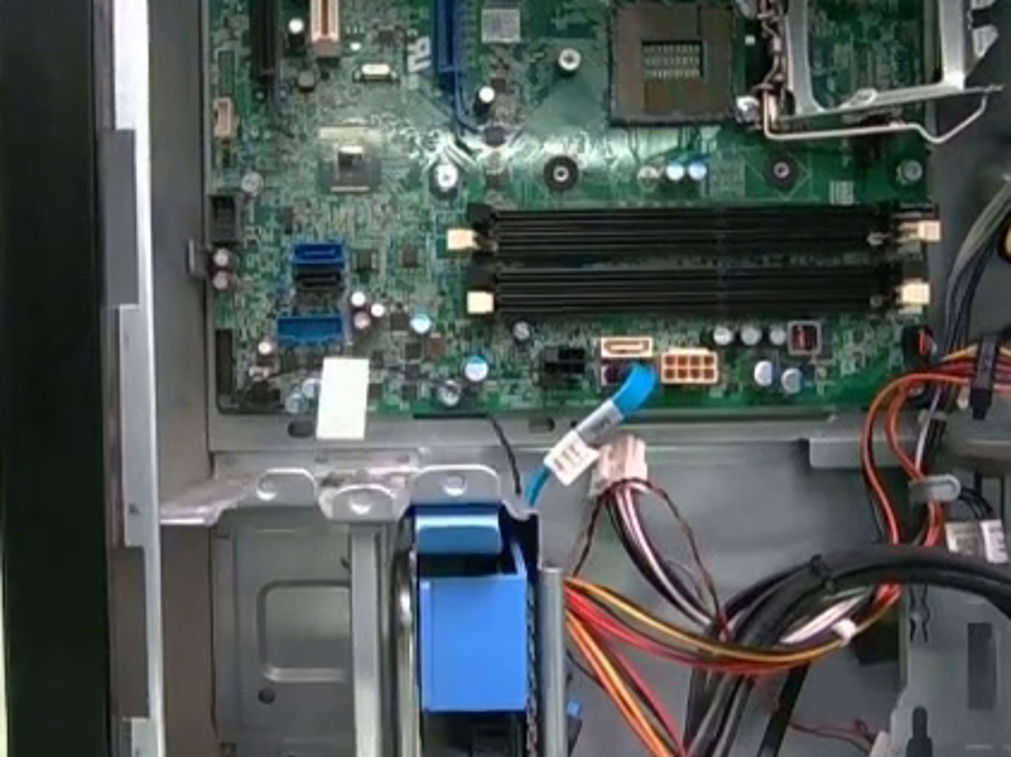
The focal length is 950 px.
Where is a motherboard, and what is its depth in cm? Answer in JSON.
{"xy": [518, 164], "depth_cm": 32.4}
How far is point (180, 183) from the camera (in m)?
0.301
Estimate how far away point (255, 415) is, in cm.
32.9
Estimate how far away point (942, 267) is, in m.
0.329
